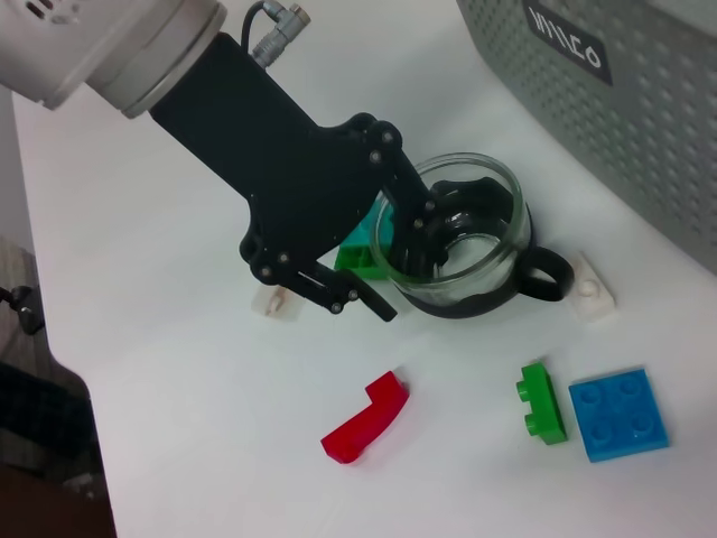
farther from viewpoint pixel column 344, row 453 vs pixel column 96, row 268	pixel column 96, row 268
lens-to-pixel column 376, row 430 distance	32.7cm
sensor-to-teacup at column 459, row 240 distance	36.8cm
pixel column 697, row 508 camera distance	26.0cm
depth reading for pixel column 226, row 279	43.5cm
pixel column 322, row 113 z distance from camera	47.6cm
